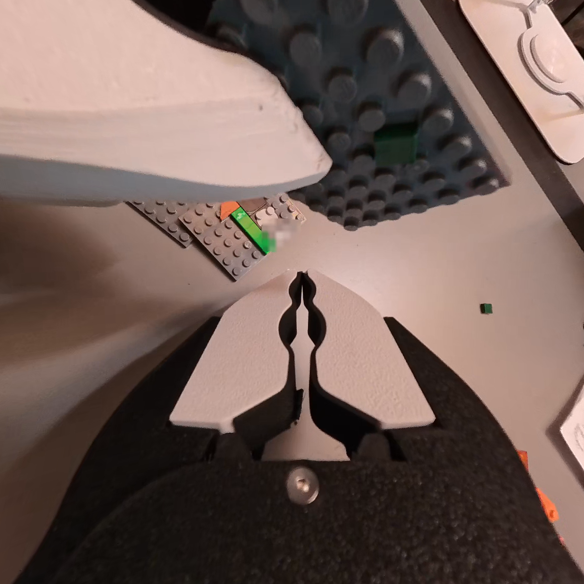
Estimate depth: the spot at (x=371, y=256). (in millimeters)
199

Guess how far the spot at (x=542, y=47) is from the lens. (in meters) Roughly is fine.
0.30

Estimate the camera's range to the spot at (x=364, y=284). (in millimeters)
193

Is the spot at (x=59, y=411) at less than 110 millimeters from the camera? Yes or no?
no

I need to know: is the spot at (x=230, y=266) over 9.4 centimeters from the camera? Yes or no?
yes

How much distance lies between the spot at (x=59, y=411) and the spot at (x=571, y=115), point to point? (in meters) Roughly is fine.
0.53

